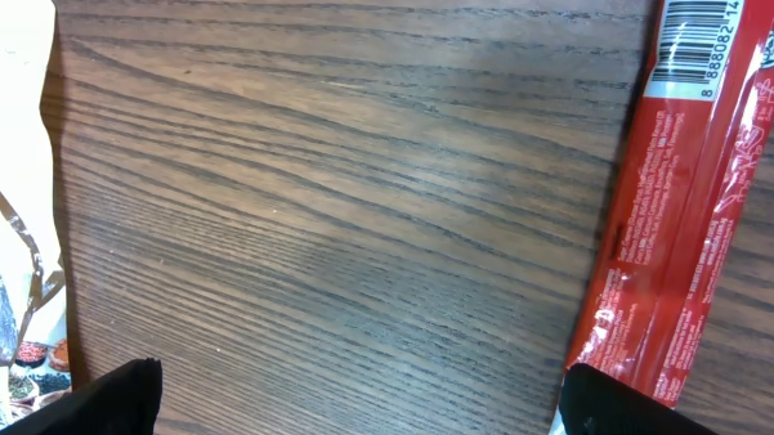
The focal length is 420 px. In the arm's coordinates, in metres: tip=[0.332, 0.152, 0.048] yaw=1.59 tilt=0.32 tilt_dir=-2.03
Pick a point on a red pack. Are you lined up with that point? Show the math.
Red pack: at (706, 113)
Going straight down, the gripper lands at: (408, 288)
Gap right in the image ≈ 0.072 m
Gap up in the image ≈ 0.060 m
Image right, in the arm's axes = (cos(yaw), sin(yaw)) = (cos(1.59), sin(1.59)) = (-0.019, 1.000)
Image up, in the arm's axes = (-sin(yaw), cos(yaw)) = (-1.000, -0.019)
Move = gap right × image right + gap up × image up = 0.072 × (-0.019, 1.000) + 0.060 × (-1.000, -0.019) = (-0.061, 0.071) m
Goal = tip + move = (0.332, 0.152) + (-0.061, 0.071) = (0.271, 0.223) m
Distance to move = √((-0.061)² + 0.071²) = 0.094 m
Lined up (within 0.02 m)? 0.094 ≥ 0.02, so no
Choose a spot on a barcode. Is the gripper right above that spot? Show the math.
Barcode: at (699, 23)
Going straight down, the gripper lands at: (408, 288)
Gap right in the image ≈ 0.069 m
Gap up in the image ≈ 0.080 m
Image right, in the arm's axes = (cos(yaw), sin(yaw)) = (cos(1.59), sin(1.59)) = (-0.019, 1.000)
Image up, in the arm's axes = (-sin(yaw), cos(yaw)) = (-1.000, -0.019)
Move = gap right × image right + gap up × image up = 0.069 × (-0.019, 1.000) + 0.080 × (-1.000, -0.019) = (-0.081, 0.067) m
Goal = tip + move = (0.332, 0.152) + (-0.081, 0.067) = (0.251, 0.219) m
Distance to move = √((-0.081)² + 0.067²) = 0.105 m
Lined up (within 0.02 m)? 0.105 ≥ 0.02, so no
